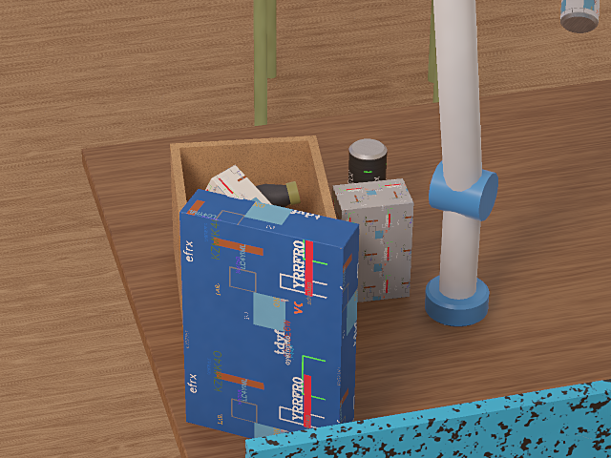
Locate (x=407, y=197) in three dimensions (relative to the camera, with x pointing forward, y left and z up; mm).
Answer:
(2612, -134, 42)

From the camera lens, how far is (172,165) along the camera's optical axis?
2652mm

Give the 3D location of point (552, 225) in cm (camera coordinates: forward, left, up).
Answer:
(283.6, -35.4, 0.5)

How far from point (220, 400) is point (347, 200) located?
0.347 metres

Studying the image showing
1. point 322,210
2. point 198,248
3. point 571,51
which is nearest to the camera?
point 198,248

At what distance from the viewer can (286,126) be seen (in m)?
3.062

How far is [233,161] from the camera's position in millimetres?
2702

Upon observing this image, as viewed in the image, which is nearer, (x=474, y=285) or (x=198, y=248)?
(x=198, y=248)

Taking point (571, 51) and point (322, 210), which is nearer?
point (322, 210)

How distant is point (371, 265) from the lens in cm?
264.5

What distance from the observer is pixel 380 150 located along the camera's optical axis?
9.013 feet

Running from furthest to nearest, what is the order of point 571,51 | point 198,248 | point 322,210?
point 571,51 → point 322,210 → point 198,248

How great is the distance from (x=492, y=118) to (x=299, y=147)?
1.611ft

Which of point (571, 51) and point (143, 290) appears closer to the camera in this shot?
point (143, 290)

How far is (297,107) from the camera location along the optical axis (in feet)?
14.741

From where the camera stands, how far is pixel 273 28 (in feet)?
14.871

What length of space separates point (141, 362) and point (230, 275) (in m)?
1.421

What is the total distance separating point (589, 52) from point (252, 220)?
2591mm

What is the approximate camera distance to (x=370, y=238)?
261.9cm

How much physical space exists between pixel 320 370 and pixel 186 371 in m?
0.181

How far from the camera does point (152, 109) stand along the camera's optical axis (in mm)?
4480

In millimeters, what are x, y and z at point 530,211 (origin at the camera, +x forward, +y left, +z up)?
(2867, -326, 26)

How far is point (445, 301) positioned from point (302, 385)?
336mm
